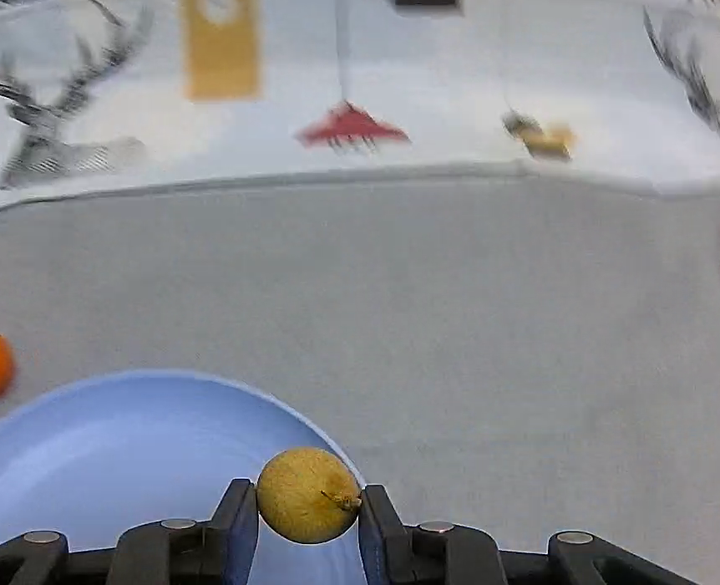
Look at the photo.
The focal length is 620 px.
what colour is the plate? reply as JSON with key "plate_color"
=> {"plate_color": "blue"}
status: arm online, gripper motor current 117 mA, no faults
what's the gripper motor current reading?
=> 117 mA
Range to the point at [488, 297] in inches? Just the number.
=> 13.9
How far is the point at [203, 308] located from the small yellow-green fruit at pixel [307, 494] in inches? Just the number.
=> 8.8
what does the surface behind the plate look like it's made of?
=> It looks like grey fabric.
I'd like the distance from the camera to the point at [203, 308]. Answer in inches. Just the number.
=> 13.4
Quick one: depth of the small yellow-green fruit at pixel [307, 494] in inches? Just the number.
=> 5.2
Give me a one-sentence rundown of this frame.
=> A gripper holds a small round fruit over a plate on a grey surface, with a printed backdrop showing deer and hanging lamps behind it.
